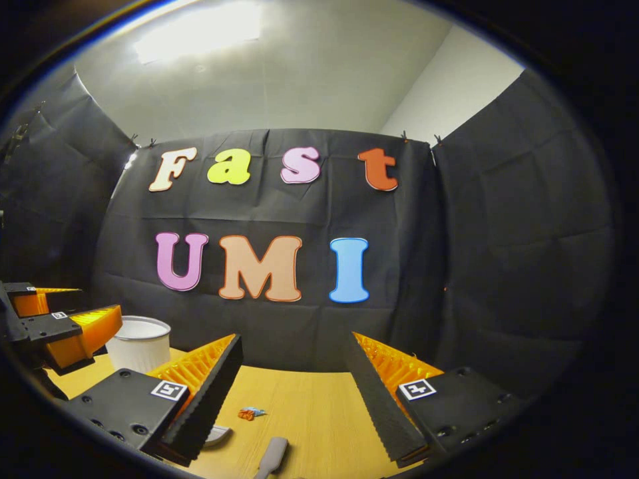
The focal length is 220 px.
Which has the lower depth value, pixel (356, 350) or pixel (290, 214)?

pixel (356, 350)

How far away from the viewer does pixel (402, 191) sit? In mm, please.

849

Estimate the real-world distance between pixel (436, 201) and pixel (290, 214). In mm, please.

623

